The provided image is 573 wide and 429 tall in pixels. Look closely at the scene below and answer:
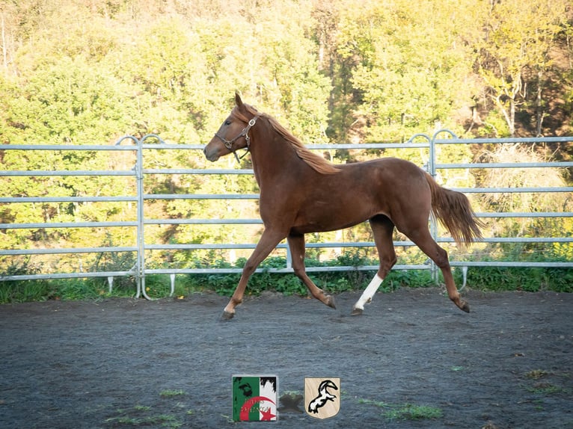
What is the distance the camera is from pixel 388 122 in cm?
3600

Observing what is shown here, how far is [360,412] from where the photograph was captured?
3332mm

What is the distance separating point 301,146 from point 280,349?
2.29 m

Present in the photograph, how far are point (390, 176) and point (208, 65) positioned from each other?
32.7m

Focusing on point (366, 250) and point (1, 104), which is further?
point (1, 104)

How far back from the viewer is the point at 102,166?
103 feet

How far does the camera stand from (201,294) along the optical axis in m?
7.55

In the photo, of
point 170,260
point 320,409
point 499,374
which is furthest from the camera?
point 170,260

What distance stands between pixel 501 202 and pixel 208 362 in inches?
608

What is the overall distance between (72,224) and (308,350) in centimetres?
377

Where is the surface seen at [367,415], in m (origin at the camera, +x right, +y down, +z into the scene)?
(0.43, 1.08, 3.29)

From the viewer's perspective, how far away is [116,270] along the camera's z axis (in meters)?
7.68

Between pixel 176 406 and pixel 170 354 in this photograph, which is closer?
pixel 176 406

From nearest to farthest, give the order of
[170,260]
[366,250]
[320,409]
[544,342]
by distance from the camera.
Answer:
[320,409] → [544,342] → [366,250] → [170,260]

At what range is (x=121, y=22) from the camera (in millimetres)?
38906

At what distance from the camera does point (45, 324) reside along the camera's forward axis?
6.02 m

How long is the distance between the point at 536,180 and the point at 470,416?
18.0 m

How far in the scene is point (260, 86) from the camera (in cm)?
3569

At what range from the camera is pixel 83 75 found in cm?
3412

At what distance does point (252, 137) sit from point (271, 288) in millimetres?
2129

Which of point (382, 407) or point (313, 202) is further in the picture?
point (313, 202)

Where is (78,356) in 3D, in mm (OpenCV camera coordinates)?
(-1591, 1083, 4703)

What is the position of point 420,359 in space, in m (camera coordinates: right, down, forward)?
(0.97, 1.05, 4.46)
